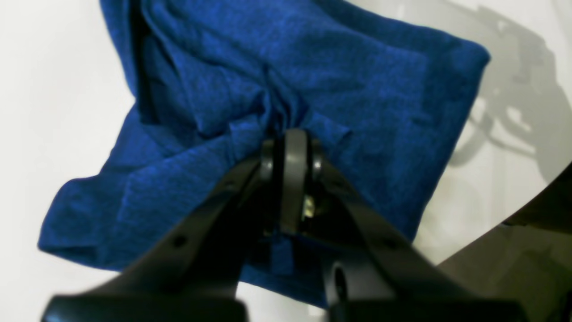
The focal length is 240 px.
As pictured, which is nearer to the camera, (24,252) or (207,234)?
(207,234)

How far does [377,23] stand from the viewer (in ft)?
0.485

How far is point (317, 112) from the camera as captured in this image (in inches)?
5.38

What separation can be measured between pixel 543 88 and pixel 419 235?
5.94 inches

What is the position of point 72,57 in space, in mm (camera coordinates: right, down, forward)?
(-132, -64, 145)

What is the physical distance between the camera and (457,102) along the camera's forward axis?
14.6 centimetres

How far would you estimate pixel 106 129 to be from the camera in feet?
0.478

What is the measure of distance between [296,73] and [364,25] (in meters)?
0.056

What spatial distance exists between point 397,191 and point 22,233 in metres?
0.221

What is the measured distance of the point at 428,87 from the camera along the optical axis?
5.70 inches

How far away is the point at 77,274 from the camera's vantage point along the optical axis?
141 mm

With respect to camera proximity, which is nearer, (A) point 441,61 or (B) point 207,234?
(B) point 207,234

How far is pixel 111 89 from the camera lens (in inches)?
5.78

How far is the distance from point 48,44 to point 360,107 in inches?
7.52

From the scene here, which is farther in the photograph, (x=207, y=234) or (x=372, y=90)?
(x=372, y=90)

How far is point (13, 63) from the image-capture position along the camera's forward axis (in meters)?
0.141

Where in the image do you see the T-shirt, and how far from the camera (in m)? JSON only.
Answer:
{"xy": [366, 71], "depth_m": 0.141}

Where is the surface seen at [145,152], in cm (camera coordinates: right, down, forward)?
(-7.7, -0.6, 12.8)
